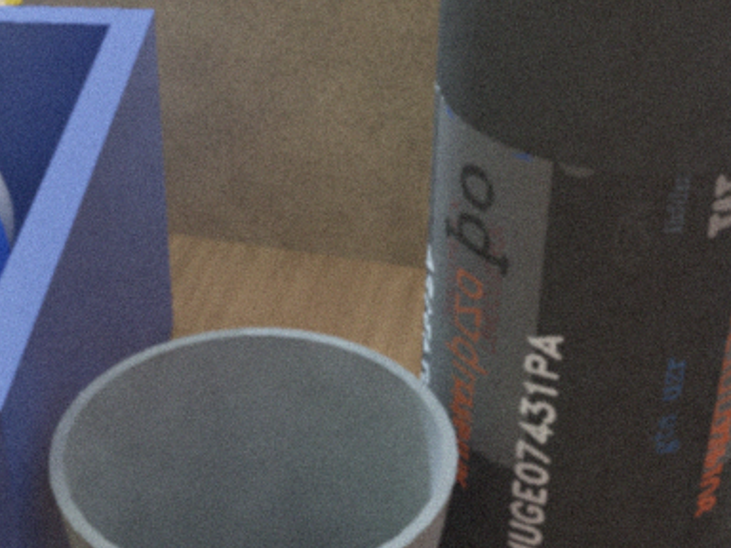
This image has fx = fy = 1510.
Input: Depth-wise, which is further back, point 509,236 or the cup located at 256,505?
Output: cup located at 256,505
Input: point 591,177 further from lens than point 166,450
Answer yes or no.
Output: no
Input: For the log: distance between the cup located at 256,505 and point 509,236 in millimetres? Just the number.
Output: 105
